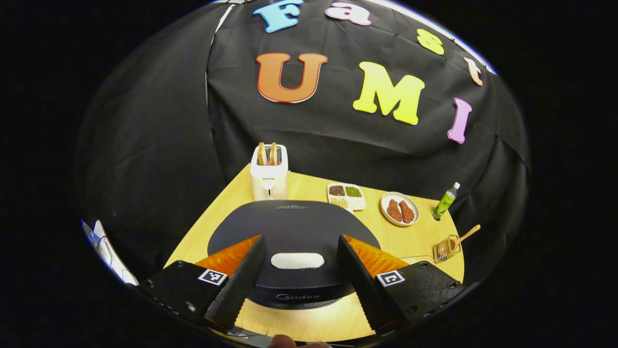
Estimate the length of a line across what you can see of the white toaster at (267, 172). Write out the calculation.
Physical span ~ 11.1 cm
Opposite edges: (250, 173), (288, 171)
Span in the image = sqrt((288 - 250)**2 + (173 - 171)**2) = 38 px
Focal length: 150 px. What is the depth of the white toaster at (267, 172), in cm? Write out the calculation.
Depth = focal length * physical span / span in the image = 150 * 11.1 / 38 = 43.8 cm
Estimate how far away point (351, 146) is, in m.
0.68
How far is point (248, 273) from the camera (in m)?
0.09
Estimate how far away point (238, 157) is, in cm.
80.5
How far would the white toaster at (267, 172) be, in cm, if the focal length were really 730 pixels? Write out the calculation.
Depth = focal length * physical span / span in the image = 730 * 11.1 / 38 = 213.2 cm
